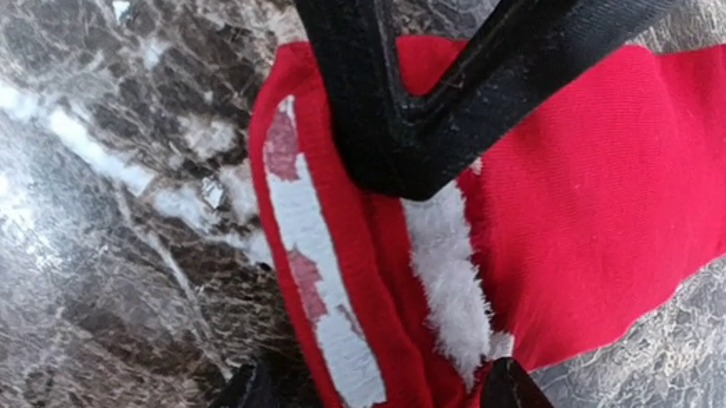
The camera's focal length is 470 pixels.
the red fabric sock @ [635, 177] left or right of hand: Right.
the red fabric sock ahead of fingertips along the gripper's axis: 5.8 centimetres.
